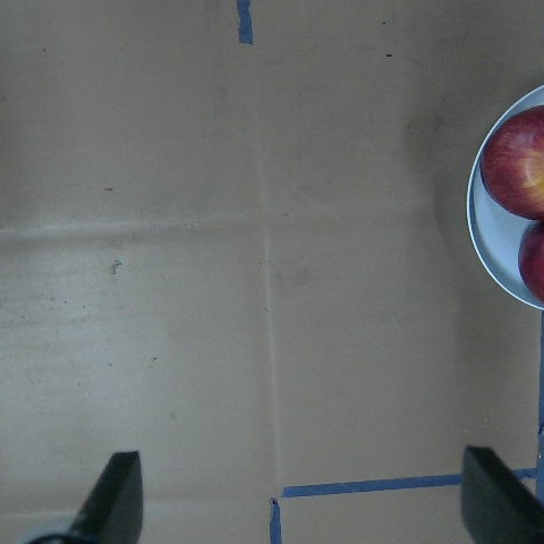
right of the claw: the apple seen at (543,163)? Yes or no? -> Yes.
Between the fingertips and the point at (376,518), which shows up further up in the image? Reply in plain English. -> The fingertips are further up in the image.
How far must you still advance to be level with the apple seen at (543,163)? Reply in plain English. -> For the fingertips to be even with the apple seen at (543,163), the arm must advance 202 mm.
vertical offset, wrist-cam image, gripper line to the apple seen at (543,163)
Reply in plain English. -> The end-effector-frame vertical offset from the gripper line to the apple seen at (543,163) comes out to 111 mm up.
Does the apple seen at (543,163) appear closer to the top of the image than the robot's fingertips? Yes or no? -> Yes.
